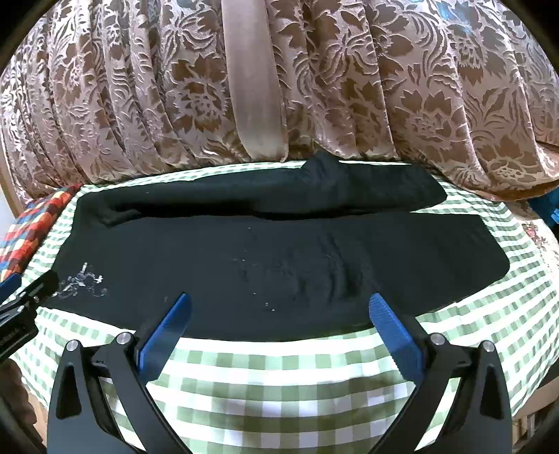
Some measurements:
nearest pick (point 270,187, point 396,388) = point 396,388
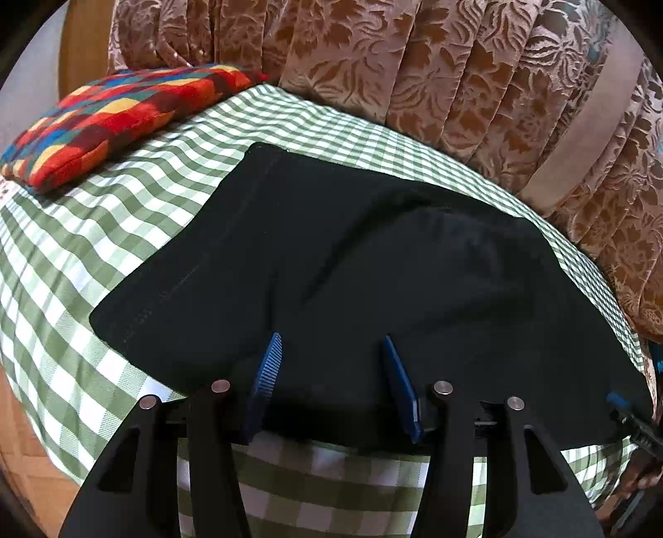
nearest pick (point 243,114, point 416,310) = point 416,310
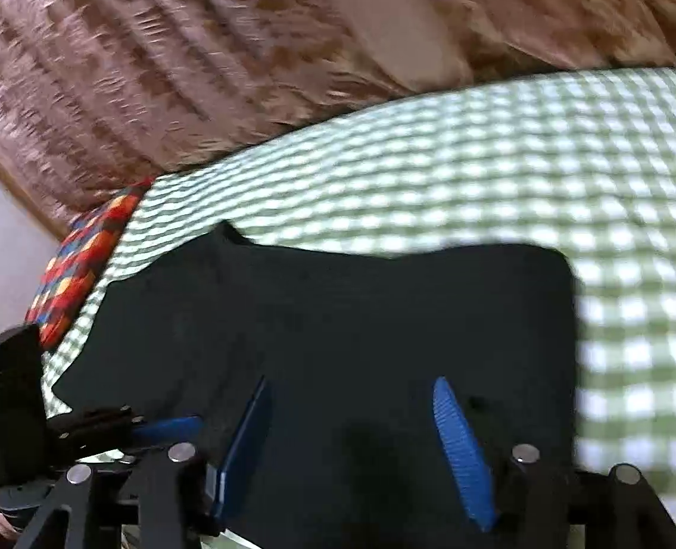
nearest pick (point 261,513, point 135,499) = point 135,499
